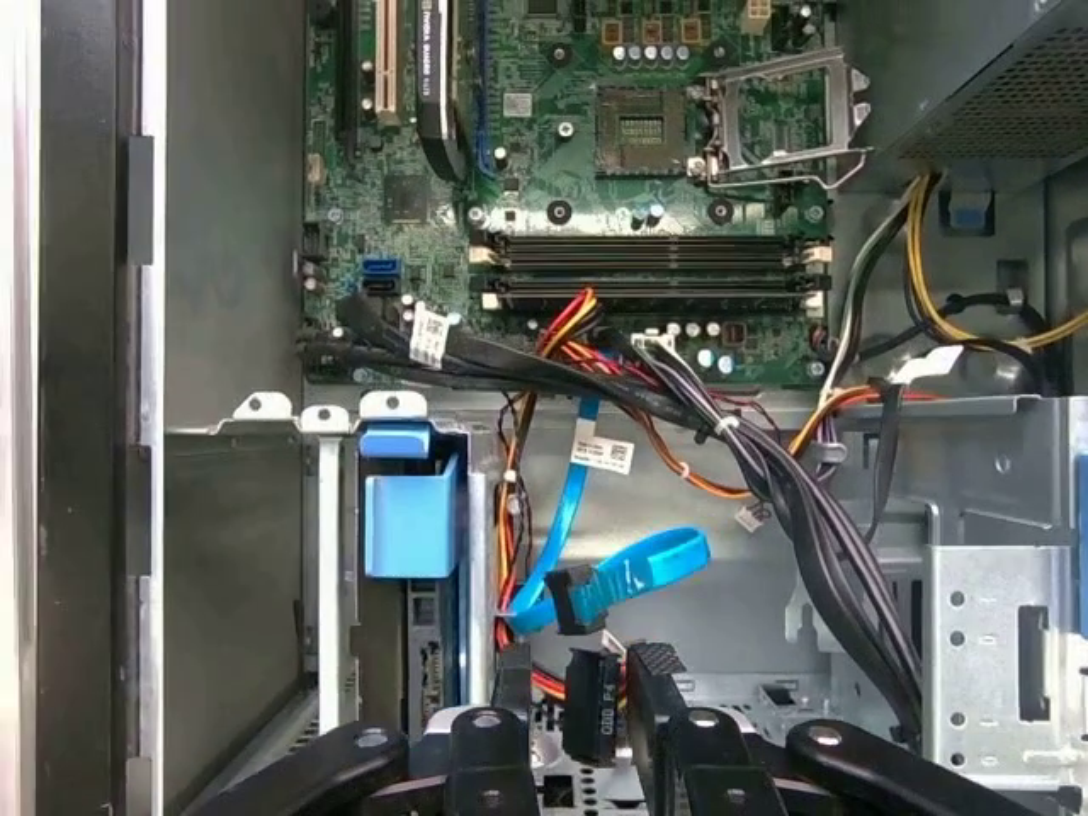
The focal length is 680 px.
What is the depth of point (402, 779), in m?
0.10
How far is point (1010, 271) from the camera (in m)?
0.32
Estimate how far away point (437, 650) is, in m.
0.18
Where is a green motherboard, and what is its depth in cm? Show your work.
Pixel: (587, 123)
Opposite edges: (306, 193), (825, 193)
Apparent size = 825 - 306 = 519 px
True size ~ 24.2 cm
Depth = focal length * true size / apparent size = 680 * 24.2 / 519 = 31.7 cm
